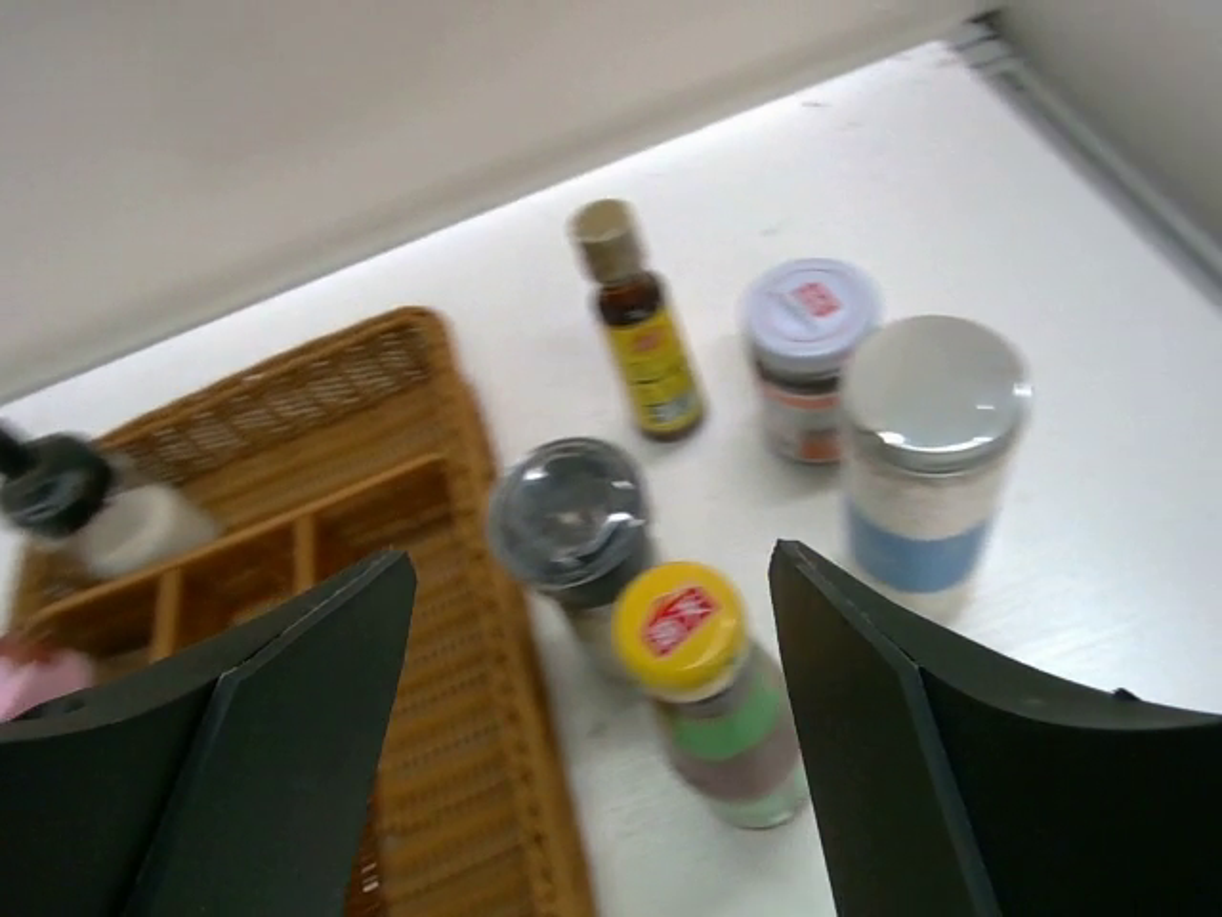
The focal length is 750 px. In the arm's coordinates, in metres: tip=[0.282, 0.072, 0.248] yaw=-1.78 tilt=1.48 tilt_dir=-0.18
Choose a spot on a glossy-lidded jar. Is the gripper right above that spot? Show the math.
Glossy-lidded jar: at (812, 306)
Where the gripper would land: (645, 640)
Offset right in the image ≈ 0.063 m
Offset up in the image ≈ 0.187 m
Image right, in the arm's axes = (cos(yaw), sin(yaw)) = (cos(-1.78), sin(-1.78)) = (-0.208, -0.978)
Image up, in the arm's axes = (-sin(yaw), cos(yaw)) = (0.978, -0.208)
Move = offset right × image right + offset up × image up = 0.063 × (-0.208, -0.978) + 0.187 × (0.978, -0.208) = (0.170, -0.101) m
Goal = tip + move = (0.282, 0.072) + (0.170, -0.101) = (0.452, -0.029) m
Distance to move = √(0.170² + (-0.101)²) = 0.198 m
Lined up (within 0.02 m)? 0.198 ≥ 0.02, so no
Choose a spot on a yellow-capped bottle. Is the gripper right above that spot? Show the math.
Yellow-capped bottle: at (642, 333)
Where the gripper would land: (645, 640)
Offset right in the image ≈ -0.018 m
Offset up in the image ≈ 0.192 m
Image right, in the arm's axes = (cos(yaw), sin(yaw)) = (cos(-1.78), sin(-1.78)) = (-0.208, -0.978)
Image up, in the arm's axes = (-sin(yaw), cos(yaw)) = (0.978, -0.208)
Move = offset right × image right + offset up × image up = -0.018 × (-0.208, -0.978) + 0.192 × (0.978, -0.208) = (0.192, -0.022) m
Goal = tip + move = (0.282, 0.072) + (0.192, -0.022) = (0.474, 0.050) m
Distance to move = √(0.192² + (-0.022)²) = 0.193 m
Lined up (within 0.02 m)? 0.193 ≥ 0.02, so no
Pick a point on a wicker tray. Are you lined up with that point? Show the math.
Wicker tray: at (340, 449)
Where the gripper would land: (645, 640)
Offset right in the image ≈ -0.245 m
Offset up in the image ≈ 0.224 m
Image right, in the arm's axes = (cos(yaw), sin(yaw)) = (cos(-1.78), sin(-1.78)) = (-0.208, -0.978)
Image up, in the arm's axes = (-sin(yaw), cos(yaw)) = (0.978, -0.208)
Move = offset right × image right + offset up × image up = -0.245 × (-0.208, -0.978) + 0.224 × (0.978, -0.208) = (0.270, 0.193) m
Goal = tip + move = (0.282, 0.072) + (0.270, 0.193) = (0.552, 0.265) m
Distance to move = √(0.270² + 0.193²) = 0.332 m
Lined up (within 0.02 m)? 0.332 ≥ 0.02, so no
